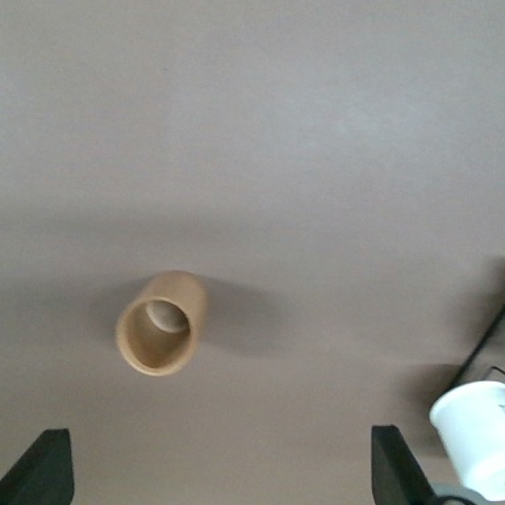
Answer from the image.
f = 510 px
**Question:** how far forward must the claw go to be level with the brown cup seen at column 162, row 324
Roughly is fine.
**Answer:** I'd say 43 centimetres.

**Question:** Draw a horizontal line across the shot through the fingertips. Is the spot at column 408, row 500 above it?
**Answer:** No.

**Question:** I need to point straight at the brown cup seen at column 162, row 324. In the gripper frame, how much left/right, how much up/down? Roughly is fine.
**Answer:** Move the gripper 10 centimetres left and 8 centimetres down.

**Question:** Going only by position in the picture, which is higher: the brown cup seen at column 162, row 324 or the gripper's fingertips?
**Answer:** The brown cup seen at column 162, row 324 is higher in the picture.

